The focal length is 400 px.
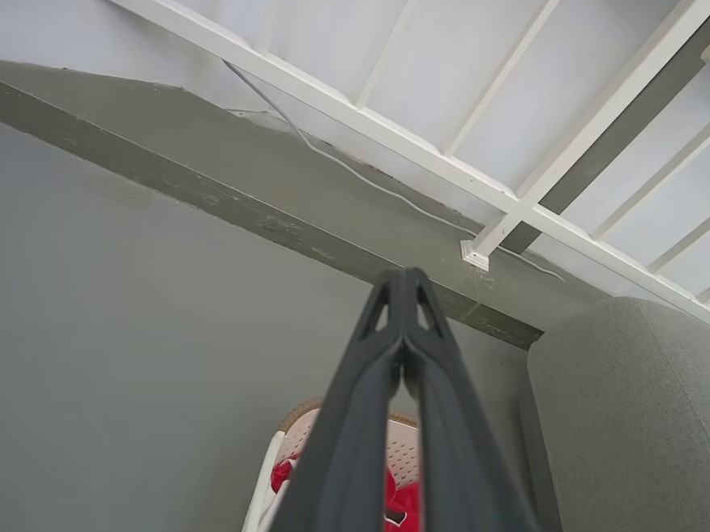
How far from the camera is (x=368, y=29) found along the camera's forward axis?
0.840 meters

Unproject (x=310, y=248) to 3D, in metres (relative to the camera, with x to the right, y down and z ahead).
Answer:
(-0.084, -0.035, 0.763)

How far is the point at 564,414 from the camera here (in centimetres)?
55.7

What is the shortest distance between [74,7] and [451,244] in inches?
32.00

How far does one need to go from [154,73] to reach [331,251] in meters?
0.501

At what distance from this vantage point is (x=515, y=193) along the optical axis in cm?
80.1

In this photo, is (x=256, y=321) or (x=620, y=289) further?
(x=620, y=289)

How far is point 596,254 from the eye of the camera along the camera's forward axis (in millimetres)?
842

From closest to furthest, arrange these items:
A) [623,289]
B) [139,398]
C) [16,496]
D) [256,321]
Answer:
[16,496], [139,398], [256,321], [623,289]

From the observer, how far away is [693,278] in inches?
38.51

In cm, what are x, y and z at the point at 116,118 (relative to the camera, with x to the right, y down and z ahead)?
(-40.4, -25.1, 69.2)

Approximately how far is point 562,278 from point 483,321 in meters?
0.388

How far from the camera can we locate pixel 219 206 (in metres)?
0.727

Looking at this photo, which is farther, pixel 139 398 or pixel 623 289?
pixel 623 289

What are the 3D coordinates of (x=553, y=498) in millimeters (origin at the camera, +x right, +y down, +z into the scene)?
(272, 321, 525)

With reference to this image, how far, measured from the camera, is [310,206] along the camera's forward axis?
77.1cm

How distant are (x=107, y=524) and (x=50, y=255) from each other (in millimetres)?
357

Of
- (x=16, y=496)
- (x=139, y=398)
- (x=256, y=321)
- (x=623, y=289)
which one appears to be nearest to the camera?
(x=16, y=496)

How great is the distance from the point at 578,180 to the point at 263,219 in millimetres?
754

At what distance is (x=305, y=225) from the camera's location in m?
0.733

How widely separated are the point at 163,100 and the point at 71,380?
55.5 centimetres

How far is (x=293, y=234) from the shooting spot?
0.748 m

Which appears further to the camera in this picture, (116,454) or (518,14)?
(518,14)
